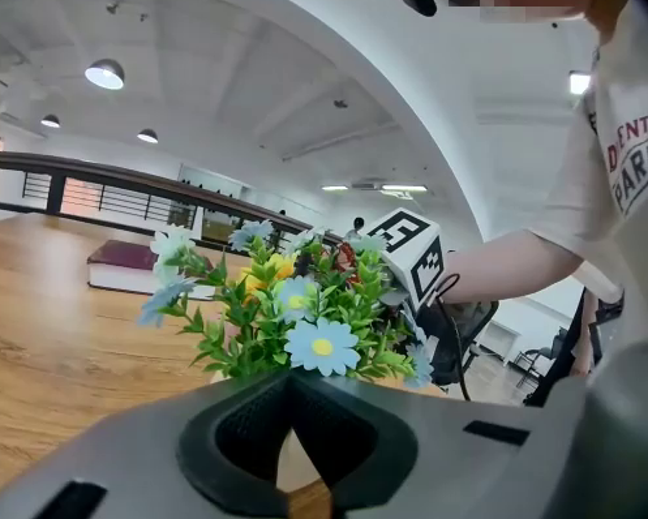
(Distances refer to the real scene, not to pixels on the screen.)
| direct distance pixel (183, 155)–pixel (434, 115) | 5.7 m. |
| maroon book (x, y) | (131, 265) |
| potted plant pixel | (280, 318) |
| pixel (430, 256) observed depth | 0.2 m. |
